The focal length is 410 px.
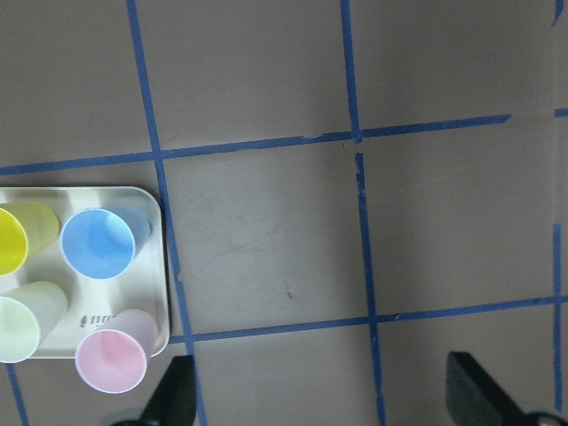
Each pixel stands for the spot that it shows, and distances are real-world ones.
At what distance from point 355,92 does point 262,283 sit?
0.26 m

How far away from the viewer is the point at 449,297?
1.736ft

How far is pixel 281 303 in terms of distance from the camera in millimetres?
527

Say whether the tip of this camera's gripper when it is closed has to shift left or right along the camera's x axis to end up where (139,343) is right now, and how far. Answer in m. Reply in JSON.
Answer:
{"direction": "left", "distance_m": 0.172}

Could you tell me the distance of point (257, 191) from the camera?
19.68 inches

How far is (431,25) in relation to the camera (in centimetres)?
46.9

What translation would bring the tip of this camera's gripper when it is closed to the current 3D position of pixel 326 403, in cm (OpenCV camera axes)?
(4.1, 19.7, 39.3)

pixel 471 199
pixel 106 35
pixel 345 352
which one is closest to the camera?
pixel 106 35

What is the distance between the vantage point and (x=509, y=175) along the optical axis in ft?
1.65

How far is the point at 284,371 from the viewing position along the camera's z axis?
54.4cm

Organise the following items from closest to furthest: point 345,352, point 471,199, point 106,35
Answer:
1. point 106,35
2. point 471,199
3. point 345,352

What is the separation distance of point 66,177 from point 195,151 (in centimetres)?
15.8

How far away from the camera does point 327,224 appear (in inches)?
20.04

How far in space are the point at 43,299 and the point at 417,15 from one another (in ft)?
1.75

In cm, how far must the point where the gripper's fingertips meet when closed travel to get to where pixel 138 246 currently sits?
33.1

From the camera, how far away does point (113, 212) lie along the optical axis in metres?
0.42

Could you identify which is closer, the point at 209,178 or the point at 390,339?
the point at 209,178

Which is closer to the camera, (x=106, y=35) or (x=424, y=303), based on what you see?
(x=106, y=35)

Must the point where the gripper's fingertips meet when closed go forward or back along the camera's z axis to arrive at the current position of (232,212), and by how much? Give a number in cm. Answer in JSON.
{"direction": "forward", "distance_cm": 34.4}

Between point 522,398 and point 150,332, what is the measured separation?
0.50 m

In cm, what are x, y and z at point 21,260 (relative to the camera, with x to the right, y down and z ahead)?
(-29.0, 5.0, 44.9)

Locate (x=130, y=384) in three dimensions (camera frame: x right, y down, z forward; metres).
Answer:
(-0.172, 0.188, 0.455)

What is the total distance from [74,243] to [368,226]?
1.102ft

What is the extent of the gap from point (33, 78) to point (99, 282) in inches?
9.94

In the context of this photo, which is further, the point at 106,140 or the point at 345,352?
the point at 345,352

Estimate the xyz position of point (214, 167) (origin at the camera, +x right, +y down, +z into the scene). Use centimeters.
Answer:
(-8.6, -5.7, 49.4)

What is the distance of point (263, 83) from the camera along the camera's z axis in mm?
477
